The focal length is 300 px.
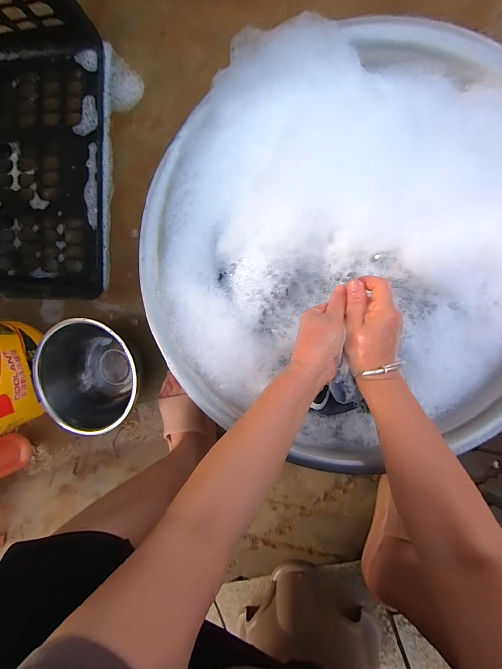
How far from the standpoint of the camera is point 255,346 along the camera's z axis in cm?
42.9

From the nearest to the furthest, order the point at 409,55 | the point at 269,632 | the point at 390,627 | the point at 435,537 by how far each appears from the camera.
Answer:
the point at 435,537, the point at 409,55, the point at 269,632, the point at 390,627

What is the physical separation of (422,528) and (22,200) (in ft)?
2.744

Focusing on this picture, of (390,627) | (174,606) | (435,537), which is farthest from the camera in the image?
(390,627)

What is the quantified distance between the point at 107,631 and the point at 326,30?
575mm

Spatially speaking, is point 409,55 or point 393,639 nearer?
point 409,55

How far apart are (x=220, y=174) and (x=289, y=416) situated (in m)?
0.321

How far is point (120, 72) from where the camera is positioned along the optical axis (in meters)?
0.566

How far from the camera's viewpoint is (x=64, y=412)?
1.908 feet

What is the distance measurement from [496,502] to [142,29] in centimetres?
104.9

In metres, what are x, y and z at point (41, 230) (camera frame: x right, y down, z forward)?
(-0.423, -0.209, 0.597)

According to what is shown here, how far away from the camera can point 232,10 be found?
0.528 metres

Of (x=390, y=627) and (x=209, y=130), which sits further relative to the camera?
(x=390, y=627)

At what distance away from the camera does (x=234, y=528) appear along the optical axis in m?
0.266

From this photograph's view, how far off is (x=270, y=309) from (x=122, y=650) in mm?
352

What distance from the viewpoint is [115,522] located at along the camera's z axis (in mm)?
314

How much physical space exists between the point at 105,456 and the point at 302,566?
467mm

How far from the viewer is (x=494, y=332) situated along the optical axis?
384 mm

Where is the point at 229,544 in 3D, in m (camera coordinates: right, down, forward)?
(-0.019, 0.187, 0.263)

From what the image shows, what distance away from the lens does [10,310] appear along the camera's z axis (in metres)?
0.686

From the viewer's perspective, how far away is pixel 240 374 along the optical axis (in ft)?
1.378

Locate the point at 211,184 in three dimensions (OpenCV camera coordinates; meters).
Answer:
(-0.054, -0.203, 0.402)

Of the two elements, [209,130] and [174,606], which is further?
[209,130]
